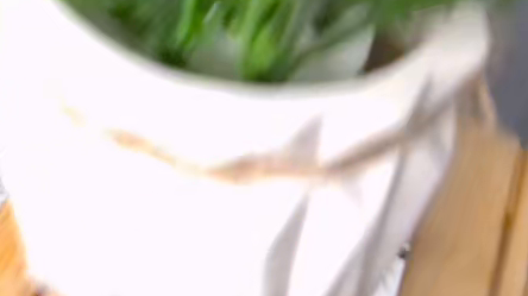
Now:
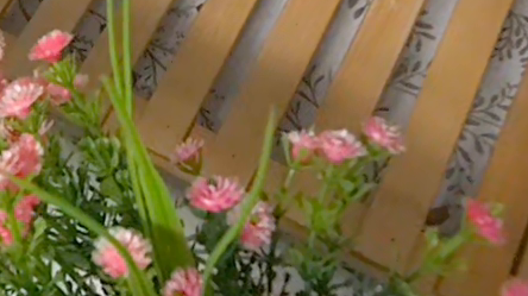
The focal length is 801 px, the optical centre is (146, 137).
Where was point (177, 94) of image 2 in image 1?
out of view
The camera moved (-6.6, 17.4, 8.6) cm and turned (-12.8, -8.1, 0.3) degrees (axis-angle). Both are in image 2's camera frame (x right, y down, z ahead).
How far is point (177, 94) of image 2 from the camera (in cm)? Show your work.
Same point in image 1: out of view, so can't triangulate
Estimated depth: about 32.4 cm
